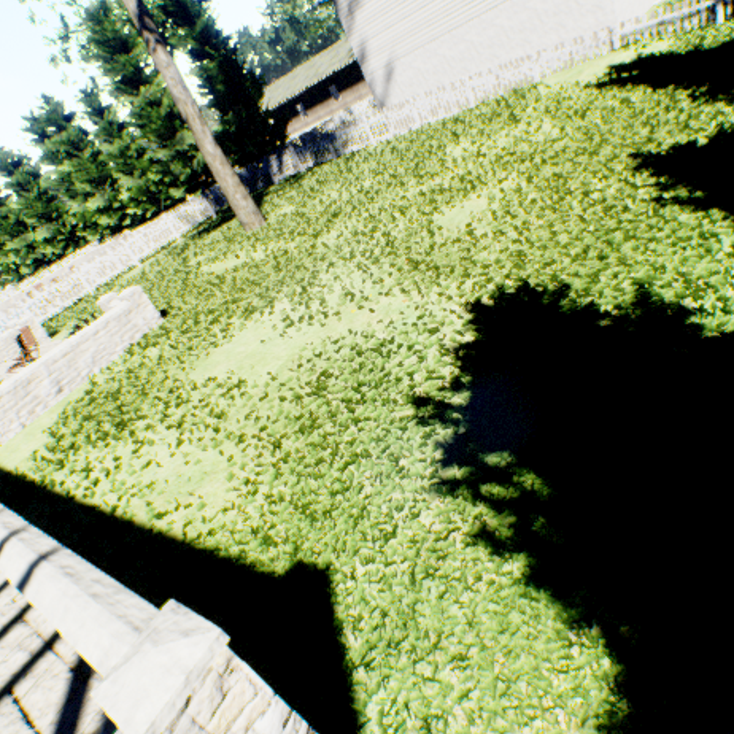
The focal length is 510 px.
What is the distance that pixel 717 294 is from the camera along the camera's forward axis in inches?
209

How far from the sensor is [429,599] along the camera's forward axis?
12.3ft

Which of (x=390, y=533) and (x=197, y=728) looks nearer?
(x=197, y=728)

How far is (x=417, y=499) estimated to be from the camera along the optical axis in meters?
4.52

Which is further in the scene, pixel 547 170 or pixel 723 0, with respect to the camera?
pixel 723 0

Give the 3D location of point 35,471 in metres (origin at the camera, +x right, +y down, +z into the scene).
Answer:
(-5.08, 1.59, 7.94)

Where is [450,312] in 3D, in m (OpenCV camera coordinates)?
(1.15, -0.76, 6.93)

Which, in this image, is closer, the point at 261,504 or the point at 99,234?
the point at 261,504

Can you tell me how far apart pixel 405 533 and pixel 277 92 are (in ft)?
201

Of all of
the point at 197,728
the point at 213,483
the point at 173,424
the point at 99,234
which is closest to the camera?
the point at 197,728

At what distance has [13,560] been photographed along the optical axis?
12.7 ft

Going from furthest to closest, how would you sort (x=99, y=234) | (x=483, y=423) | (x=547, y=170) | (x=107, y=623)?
(x=99, y=234), (x=547, y=170), (x=483, y=423), (x=107, y=623)

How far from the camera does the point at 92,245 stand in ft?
163

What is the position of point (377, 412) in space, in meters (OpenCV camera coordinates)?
(0.12, 0.50, 5.71)

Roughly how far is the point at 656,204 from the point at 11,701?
29.9 ft

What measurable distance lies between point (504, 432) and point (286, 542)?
226 cm

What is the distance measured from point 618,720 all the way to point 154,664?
8.20ft

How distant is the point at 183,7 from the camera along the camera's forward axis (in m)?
28.6

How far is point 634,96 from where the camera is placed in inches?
447

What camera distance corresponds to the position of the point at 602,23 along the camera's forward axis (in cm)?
1661

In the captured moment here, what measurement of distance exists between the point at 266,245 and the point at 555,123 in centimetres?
800

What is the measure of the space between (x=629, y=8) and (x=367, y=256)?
16135mm

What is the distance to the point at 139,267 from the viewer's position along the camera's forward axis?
25.0m
